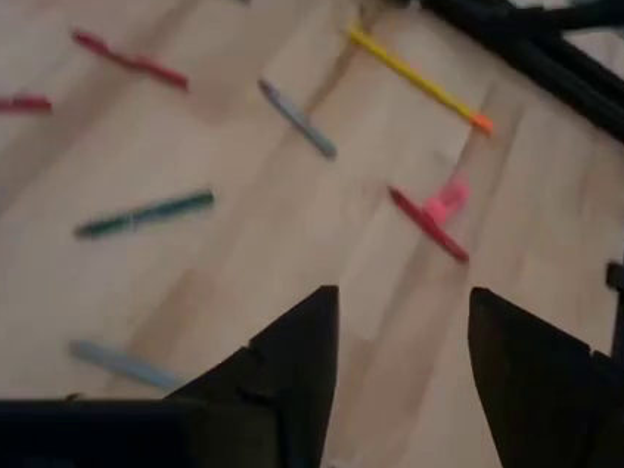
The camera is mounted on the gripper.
Input: Could you estimate how far the spot at (276, 270) is from the camera in centimetres? Answer in JSON.
Output: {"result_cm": 34.6}
Input: If you measured straight from the spot at (399, 96) to the spot at (276, 270) with a ruler, what would you get in centimetres? Answer in JSON.
Output: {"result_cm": 21.3}
Input: How far from the camera would you say the spot at (399, 96) is in centimetres? Answer in JSON.
Output: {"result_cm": 44.5}
